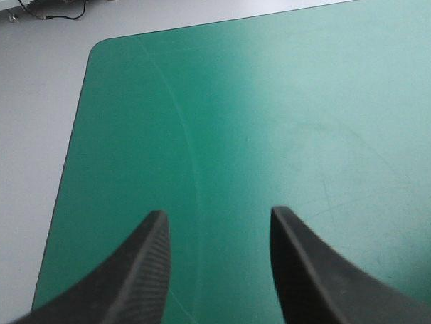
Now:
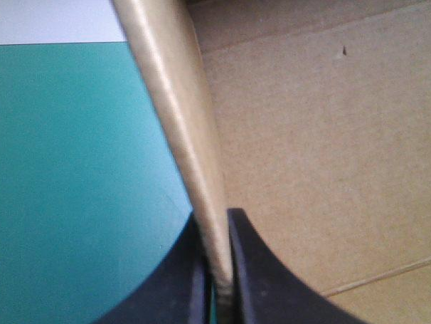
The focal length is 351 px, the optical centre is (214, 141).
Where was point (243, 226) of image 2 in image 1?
on the gripper
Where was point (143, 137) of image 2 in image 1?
[331, 88]
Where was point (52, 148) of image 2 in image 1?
[258, 101]
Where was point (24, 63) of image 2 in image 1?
[223, 38]
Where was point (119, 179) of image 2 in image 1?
[317, 122]
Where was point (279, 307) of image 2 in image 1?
on the gripper
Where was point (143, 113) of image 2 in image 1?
[328, 69]
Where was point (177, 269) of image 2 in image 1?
on the gripper
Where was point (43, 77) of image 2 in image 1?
[240, 48]
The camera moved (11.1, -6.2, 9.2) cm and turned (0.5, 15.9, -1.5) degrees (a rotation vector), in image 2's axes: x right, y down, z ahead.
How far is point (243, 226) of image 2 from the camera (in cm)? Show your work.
Match in image 1: it moves with the camera, so can't triangulate
Depth by eye ≈ 10.1 cm
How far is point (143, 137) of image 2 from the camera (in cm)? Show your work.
Match in image 1: (331, 88)
Lens distortion: small
Corrected for the turn = (331, 88) rotated by (-0.5, -15.9, 1.5) degrees = (231, 95)
Shift in x = 231 - 143 = 88 px
Pixels from centre = 231 - 214 = 17 px
Depth = (focal length * move right - pixels from centre * move ahead) / shift = (351 * 11.1 - 17 * 9.2) / 88 = (3896.1 - 156.4) / 88 = 3739.7 / 88 = 42.5 cm
